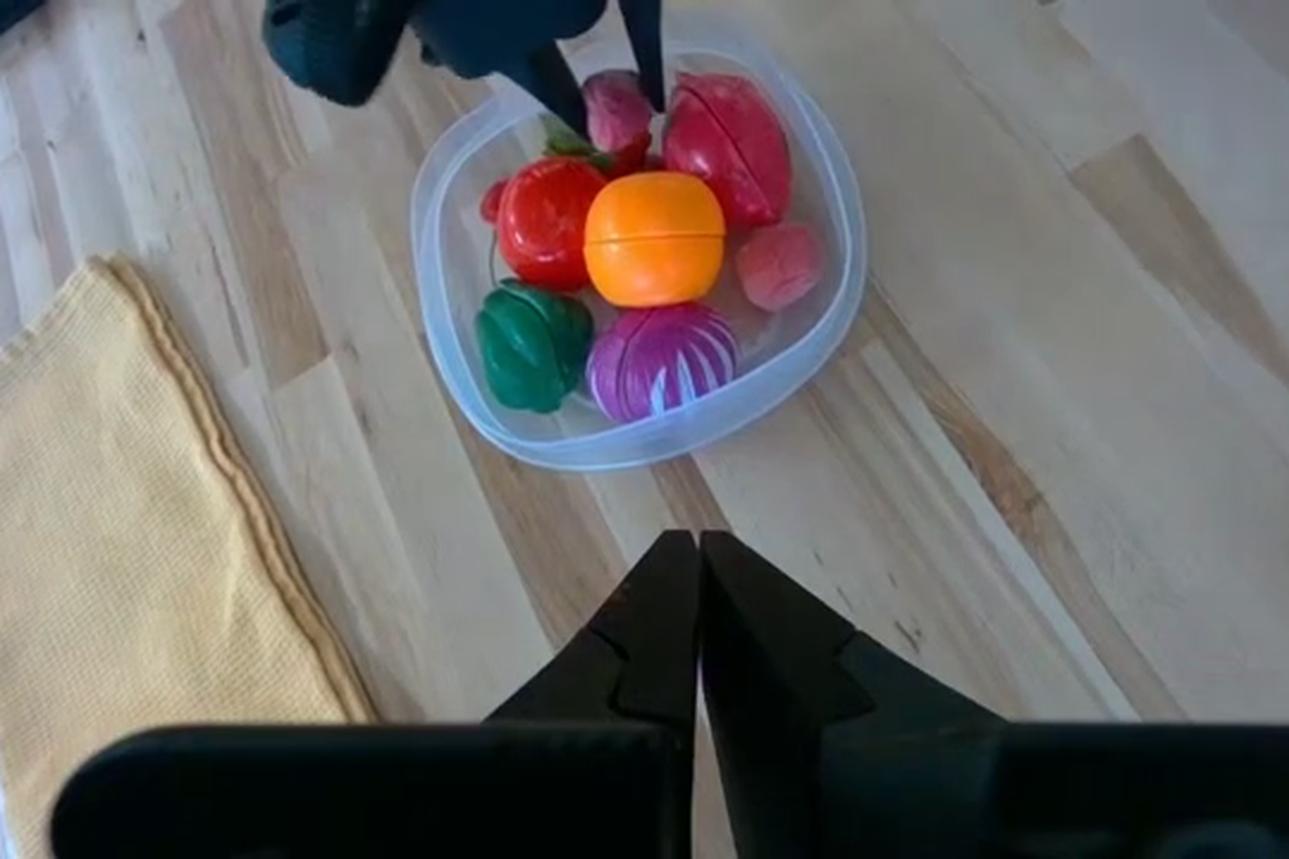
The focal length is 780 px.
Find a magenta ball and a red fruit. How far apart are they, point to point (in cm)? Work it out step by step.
Magenta ball: pixel (667, 354), depth ≈ 27.6 cm
Red fruit: pixel (724, 139), depth ≈ 28.4 cm
Difference in the image plane ≈ 8.3 cm
Depth difference = 28.4 − 27.6 = 0.8 cm
Straight-line distance = √(difference in the image plane² + depth difference²) = √(8.3² + 0.8²) = 8.3 cm
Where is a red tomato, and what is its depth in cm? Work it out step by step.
Position in the image: (554, 187)
Edge pixels: (536, 285), (558, 158)
Span in pixels = √((558 − 536)² + (285 − 158)²) = 129 px
Physical span ≈ 5.0 cm
Distance = focal length × physical span / span in pixels = 780 × 5.0 / 129 = 30.2 cm
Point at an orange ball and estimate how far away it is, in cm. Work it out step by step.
Position in the image: (657, 213)
Edge pixels: (586, 239), (722, 239)
Span in pixels = 722 − 586 = 136 px
Physical span ≈ 4.9 cm
Distance = focal length × physical span / span in pixels = 780 × 4.9 / 136 = 28.1 cm
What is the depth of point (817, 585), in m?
0.267
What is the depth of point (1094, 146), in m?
0.271
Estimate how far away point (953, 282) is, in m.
0.276
